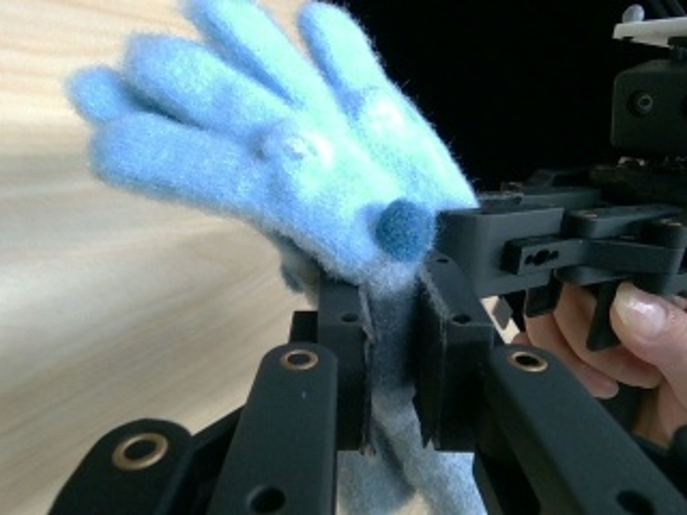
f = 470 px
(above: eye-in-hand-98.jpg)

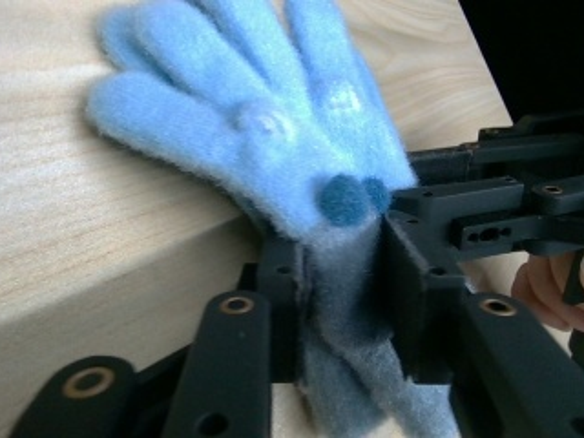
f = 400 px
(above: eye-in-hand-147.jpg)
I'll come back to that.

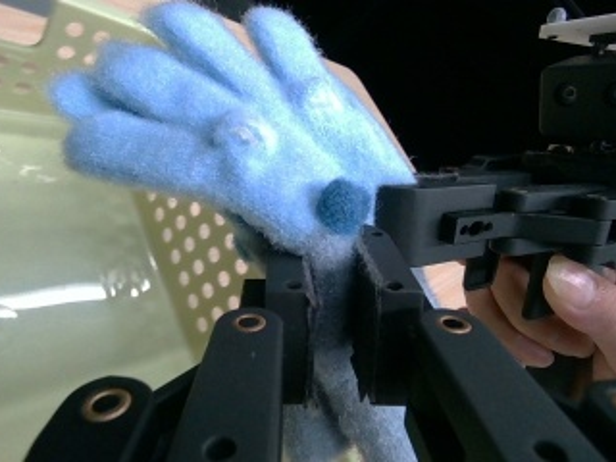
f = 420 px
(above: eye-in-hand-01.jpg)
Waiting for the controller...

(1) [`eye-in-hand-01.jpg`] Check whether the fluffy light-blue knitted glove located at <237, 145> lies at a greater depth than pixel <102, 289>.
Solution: no
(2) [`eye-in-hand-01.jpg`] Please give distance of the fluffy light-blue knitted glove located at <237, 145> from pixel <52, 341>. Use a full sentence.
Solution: The fluffy light-blue knitted glove located at <237, 145> and pixel <52, 341> sit about 7.0 inches from each other.
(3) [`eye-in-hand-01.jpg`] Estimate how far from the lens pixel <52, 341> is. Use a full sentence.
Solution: Pixel <52, 341> sits 8.0 inches from the camera.
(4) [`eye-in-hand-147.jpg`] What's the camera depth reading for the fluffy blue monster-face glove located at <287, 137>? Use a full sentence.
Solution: The camera's distance to the fluffy blue monster-face glove located at <287, 137> comes out to 4.0 inches.
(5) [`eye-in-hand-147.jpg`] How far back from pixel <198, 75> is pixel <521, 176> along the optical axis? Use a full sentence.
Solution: Along the depth axis, pixel <521, 176> lies beyond pixel <198, 75> by 1.9 inches.
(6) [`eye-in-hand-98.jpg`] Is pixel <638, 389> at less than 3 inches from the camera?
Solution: no
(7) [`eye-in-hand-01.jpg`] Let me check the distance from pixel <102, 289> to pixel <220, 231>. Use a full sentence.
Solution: The vector from pixel <102, 289> to pixel <220, 231> has a length of 3.0 inches.
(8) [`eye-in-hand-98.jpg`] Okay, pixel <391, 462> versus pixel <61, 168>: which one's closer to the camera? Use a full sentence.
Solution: Between pixel <391, 462> and pixel <61, 168>, the one closer to the camera is pixel <391, 462>.
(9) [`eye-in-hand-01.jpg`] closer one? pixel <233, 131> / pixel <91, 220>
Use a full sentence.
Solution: Comparing pixel <233, 131> with pixel <91, 220>, the nearer to the camera is pixel <233, 131>.
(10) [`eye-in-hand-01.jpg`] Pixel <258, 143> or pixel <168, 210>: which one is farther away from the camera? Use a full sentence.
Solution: Of pixel <258, 143> and pixel <168, 210>, the one sitting further away is pixel <168, 210>.
